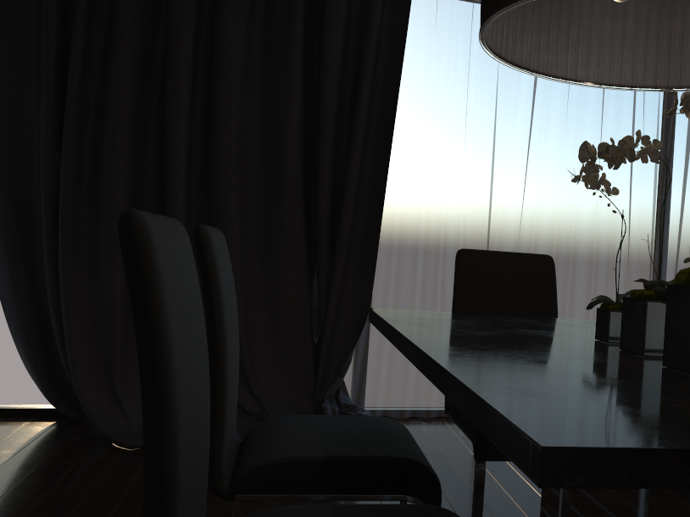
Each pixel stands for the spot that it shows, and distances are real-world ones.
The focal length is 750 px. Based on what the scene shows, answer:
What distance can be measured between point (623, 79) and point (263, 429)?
1272 mm

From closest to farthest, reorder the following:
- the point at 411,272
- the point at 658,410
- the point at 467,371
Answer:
1. the point at 658,410
2. the point at 467,371
3. the point at 411,272

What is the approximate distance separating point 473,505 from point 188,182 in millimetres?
2334

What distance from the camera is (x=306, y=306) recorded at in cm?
398

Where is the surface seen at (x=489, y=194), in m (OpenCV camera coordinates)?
(0.84, -0.37, 4.26)

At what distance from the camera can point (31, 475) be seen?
304cm

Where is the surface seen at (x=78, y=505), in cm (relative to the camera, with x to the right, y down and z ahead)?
(-89, 84, 272)

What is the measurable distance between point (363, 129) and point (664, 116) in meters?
1.98

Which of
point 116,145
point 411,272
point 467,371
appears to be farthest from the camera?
point 411,272

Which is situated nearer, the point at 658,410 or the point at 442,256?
the point at 658,410

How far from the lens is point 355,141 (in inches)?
154

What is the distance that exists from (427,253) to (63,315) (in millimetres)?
1865

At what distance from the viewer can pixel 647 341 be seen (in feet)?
4.65

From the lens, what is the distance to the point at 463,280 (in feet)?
8.51

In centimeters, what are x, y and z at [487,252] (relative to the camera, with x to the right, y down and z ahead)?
(51, -2, 263)

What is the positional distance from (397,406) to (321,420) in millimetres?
2303

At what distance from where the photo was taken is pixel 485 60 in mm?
4255

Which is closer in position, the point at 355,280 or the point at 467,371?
the point at 467,371

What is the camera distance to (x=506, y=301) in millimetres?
2586

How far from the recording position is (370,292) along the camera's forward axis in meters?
3.99

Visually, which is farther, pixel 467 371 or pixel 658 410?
pixel 467 371

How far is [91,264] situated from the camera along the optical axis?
3687 mm

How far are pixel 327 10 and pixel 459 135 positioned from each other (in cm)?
99
